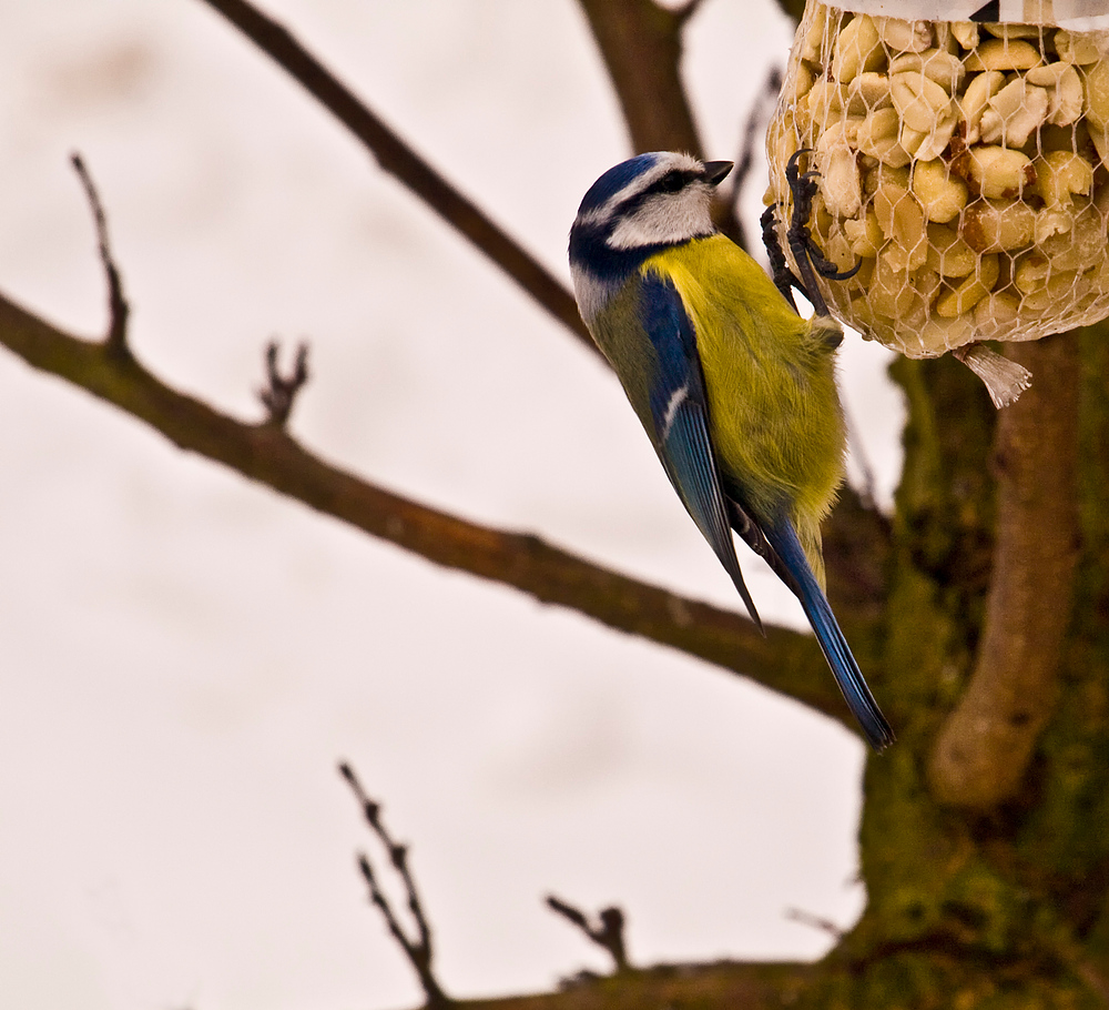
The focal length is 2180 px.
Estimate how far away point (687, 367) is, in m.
0.410
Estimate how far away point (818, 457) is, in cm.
40.5
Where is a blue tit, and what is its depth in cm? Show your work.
Pixel: (721, 383)
Edges: (619, 165), (885, 743)
Apparent span = √((885 - 619)² + (743 - 165)²) = 636 px
Actual span ≈ 11.9 cm
Distance = focal length · actual span / apparent span = 2180 · 11.9 / 636 = 40.8 cm
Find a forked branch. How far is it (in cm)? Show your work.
Pixel: (379, 898)
Edges: (344, 763), (437, 1005)
Apparent span = √((437 - 344)² + (1005 - 763)²) = 259 px
Actual span ≈ 5.0 cm
Distance = focal length · actual span / apparent span = 2180 · 5.0 / 259 = 42.1 cm
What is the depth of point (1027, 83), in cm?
32.4
